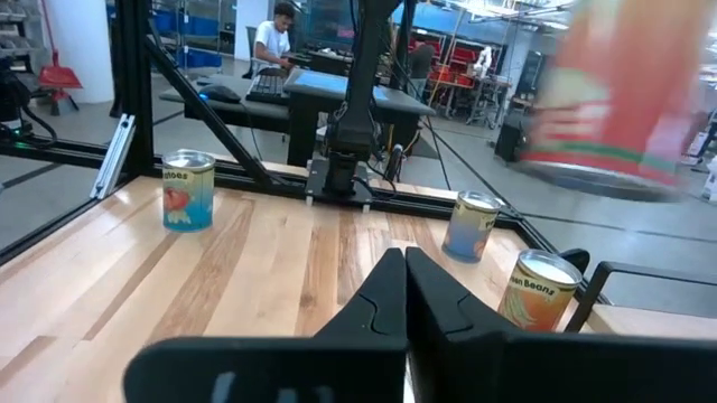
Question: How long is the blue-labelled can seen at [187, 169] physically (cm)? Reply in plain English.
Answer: It's 11.8 centimeters long.

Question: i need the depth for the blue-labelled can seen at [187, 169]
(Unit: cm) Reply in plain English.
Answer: Close to 48.8 centimeters.

